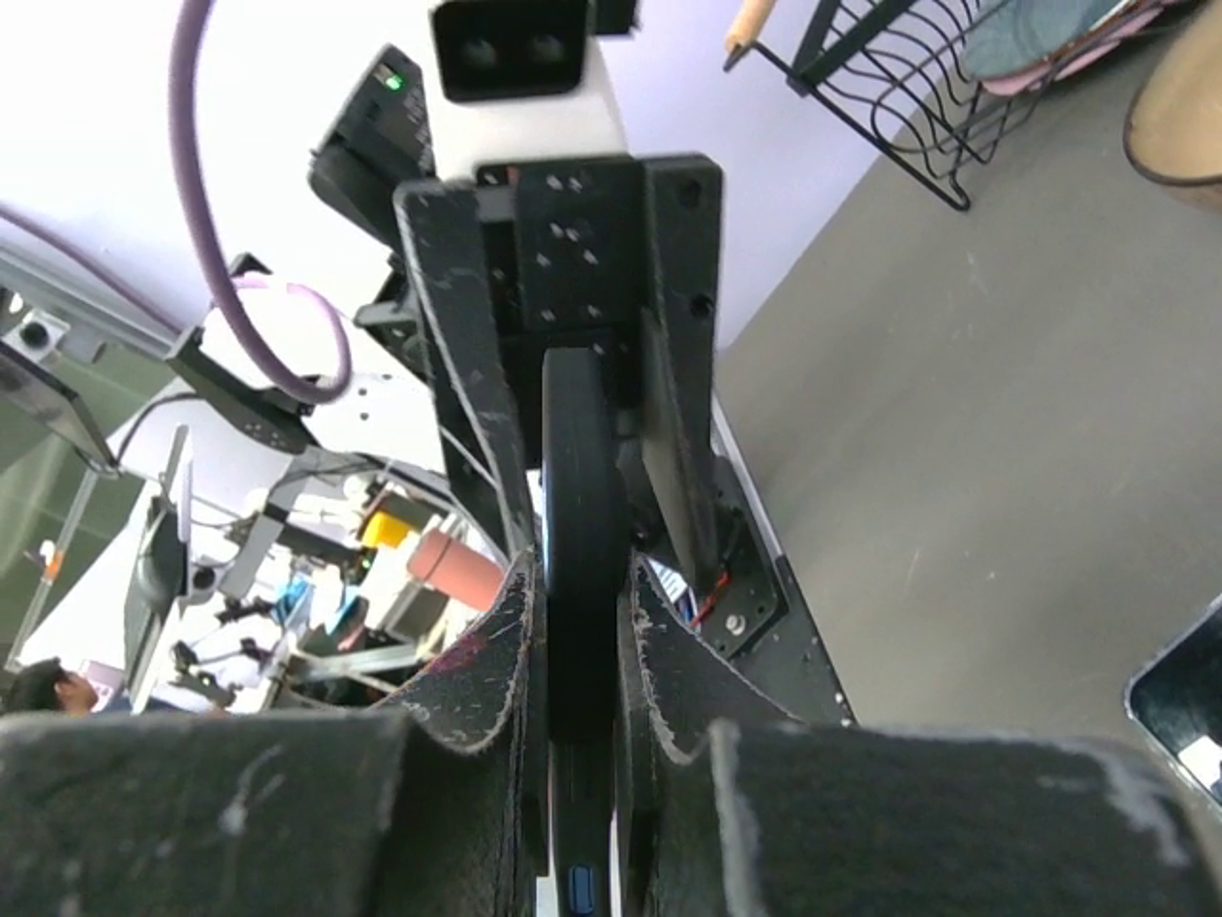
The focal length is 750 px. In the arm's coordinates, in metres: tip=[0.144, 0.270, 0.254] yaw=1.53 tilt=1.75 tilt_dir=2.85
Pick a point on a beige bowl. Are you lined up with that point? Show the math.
Beige bowl: pixel (1173, 128)
Spot straight below the gripper: right of the picture
Offset right in the picture ≈ 0.190 m (as if seen from straight overhead; perspective puts the point's pixel left of the landing spot)
Offset up in the picture ≈ 0.244 m
Picture right, in the arm's axes = (cos(yaw), sin(yaw)) = (cos(1.53), sin(1.53)) = (0.041, 0.999)
Picture up, in the arm's axes = (-sin(yaw), cos(yaw)) = (-0.999, 0.041)
Move = offset right · picture right + offset up · picture up = 0.190 · (0.041, 0.999) + 0.244 · (-0.999, 0.041) = (-0.236, 0.200) m
Target = tip + move = (0.144, 0.270) + (-0.236, 0.200) = (-0.092, 0.470) m
Distance to move = √((-0.236)² + 0.200²) = 0.309 m
Lined up (within 0.02 m)? 0.309 ≥ 0.02, so no
